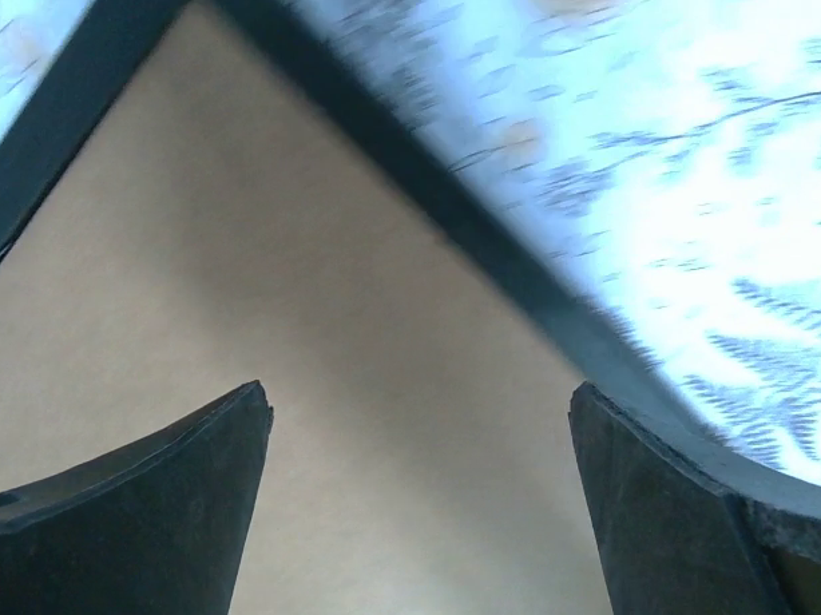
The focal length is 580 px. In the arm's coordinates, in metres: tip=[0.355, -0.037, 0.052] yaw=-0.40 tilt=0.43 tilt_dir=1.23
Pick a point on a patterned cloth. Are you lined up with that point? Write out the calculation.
Patterned cloth: at (717, 147)
Going straight down, the gripper lands at: (423, 314)
Offset right in the image ≈ 0.086 m
Offset up in the image ≈ 0.055 m
Image right, in the arm's axes = (cos(yaw), sin(yaw)) = (cos(-0.40), sin(-0.40)) = (0.921, -0.389)
Image up, in the arm's axes = (-sin(yaw), cos(yaw)) = (0.389, 0.921)
Move = offset right × image right + offset up × image up = 0.086 × (0.921, -0.389) + 0.055 × (0.389, 0.921) = (0.101, 0.017) m
New position = tip + move = (0.355, -0.037) + (0.101, 0.017) = (0.456, -0.020) m
Length of the move = √(0.101² + 0.017²) = 0.102 m
Lined up (within 0.02 m)? 0.102 ≥ 0.02, so no
